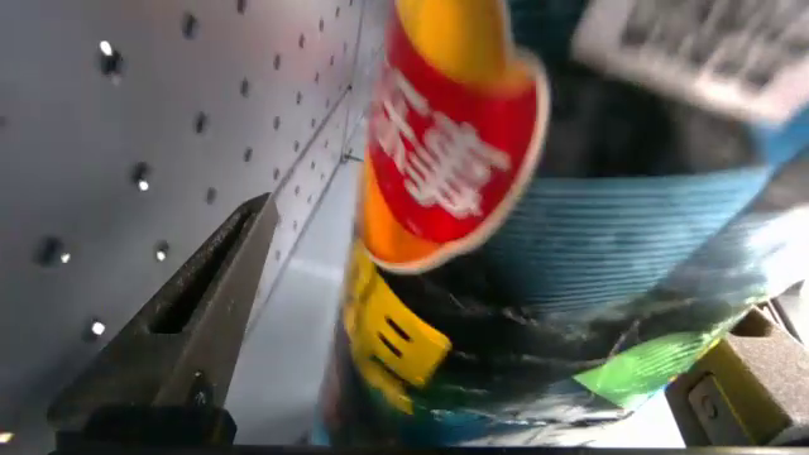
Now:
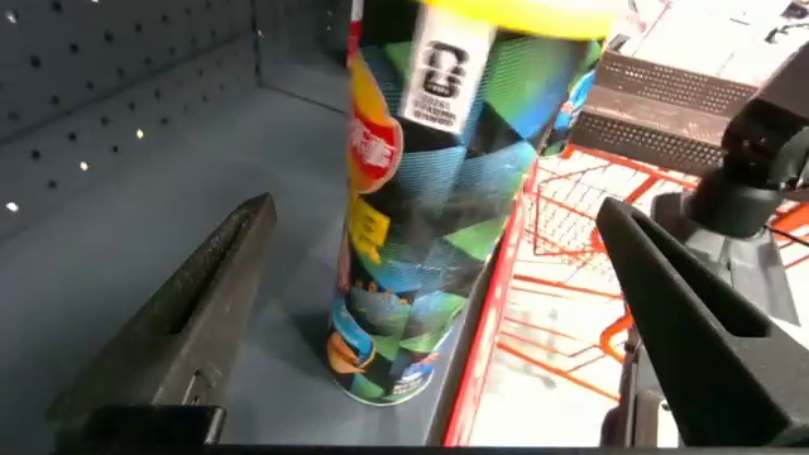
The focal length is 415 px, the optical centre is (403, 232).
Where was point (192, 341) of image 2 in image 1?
on the gripper
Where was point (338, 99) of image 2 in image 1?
hidden
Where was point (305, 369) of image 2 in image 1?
out of view
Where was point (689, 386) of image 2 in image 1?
on the gripper
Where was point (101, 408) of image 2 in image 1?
on the gripper
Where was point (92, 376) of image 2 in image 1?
on the gripper
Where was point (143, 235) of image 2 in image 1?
out of view
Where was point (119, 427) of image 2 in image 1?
on the gripper
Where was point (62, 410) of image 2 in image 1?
on the gripper
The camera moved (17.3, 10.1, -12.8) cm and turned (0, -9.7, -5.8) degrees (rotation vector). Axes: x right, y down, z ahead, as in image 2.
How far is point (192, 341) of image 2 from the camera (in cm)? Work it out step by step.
Match in image 1: it moves with the camera, so can't triangulate
Depth by eye ≈ 7.7 cm
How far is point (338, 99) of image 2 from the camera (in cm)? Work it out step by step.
Match in image 1: hidden, so can't triangulate
Depth by eye ≈ 44.4 cm
